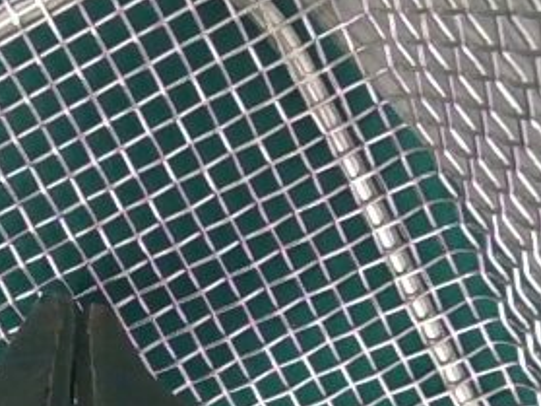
The spot at pixel (x=452, y=261) is how far from the camera? Measure in cm.
16.1 cm
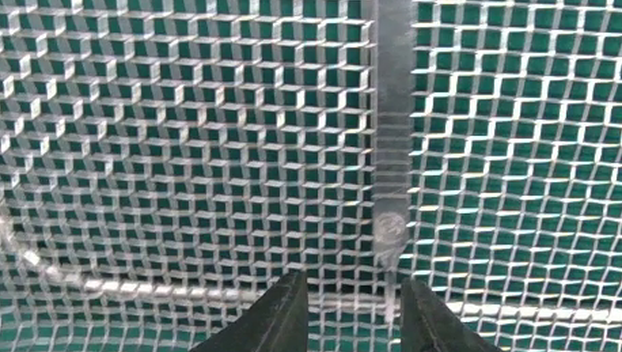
The spot at pixel (x=166, y=224) is how far from the camera? Measure in cm.
17.7 cm
